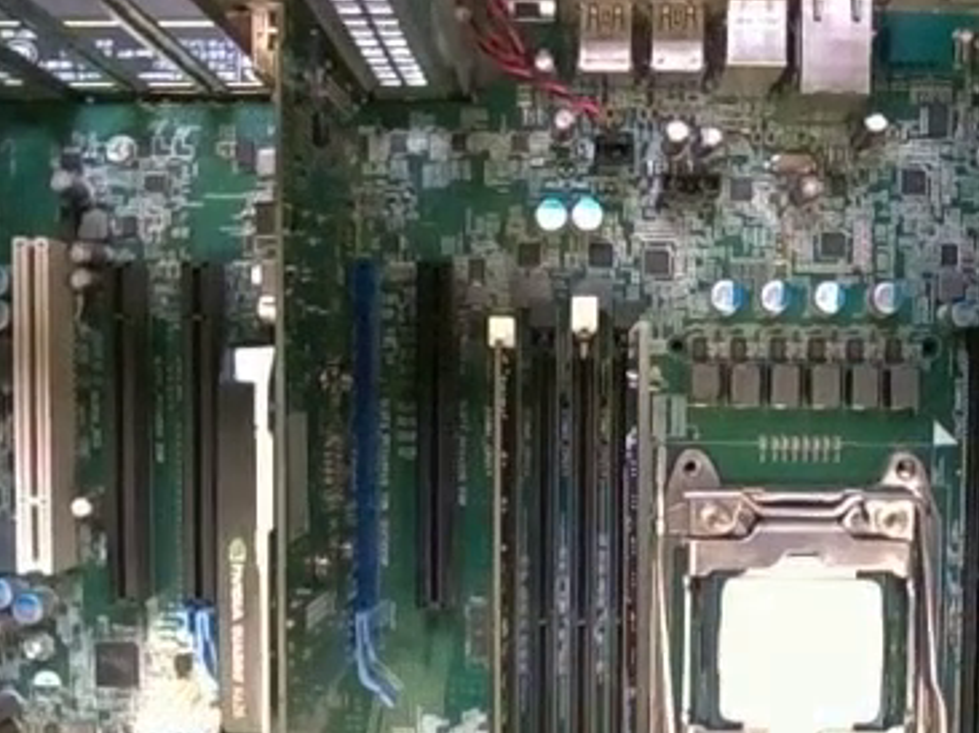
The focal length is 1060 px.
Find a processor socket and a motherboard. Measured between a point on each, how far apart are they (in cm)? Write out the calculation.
Processor socket: at (803, 624), depth ~ 27.4 cm
Motherboard: at (399, 450), depth ~ 28.0 cm
Difference in the image plane ~ 11.5 cm
Depth difference = 28.0 - 27.4 = 0.6 cm
Distance = sqrt(difference in the image plane**2 + depth difference**2) = sqrt(11.5**2 + 0.6**2) = 11.5 cm
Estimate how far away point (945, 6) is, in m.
0.26
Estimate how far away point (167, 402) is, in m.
0.28
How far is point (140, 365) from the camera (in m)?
0.27
